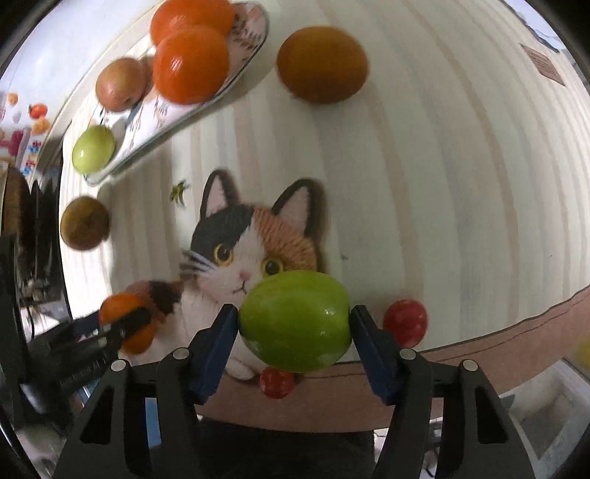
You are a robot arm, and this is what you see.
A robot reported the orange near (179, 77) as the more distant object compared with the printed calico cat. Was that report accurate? no
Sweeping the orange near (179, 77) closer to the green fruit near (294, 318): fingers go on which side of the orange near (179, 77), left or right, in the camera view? left
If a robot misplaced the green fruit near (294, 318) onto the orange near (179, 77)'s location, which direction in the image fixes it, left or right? right
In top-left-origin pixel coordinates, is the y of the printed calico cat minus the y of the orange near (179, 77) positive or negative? positive
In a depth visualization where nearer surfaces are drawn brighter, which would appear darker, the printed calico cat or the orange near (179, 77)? the printed calico cat
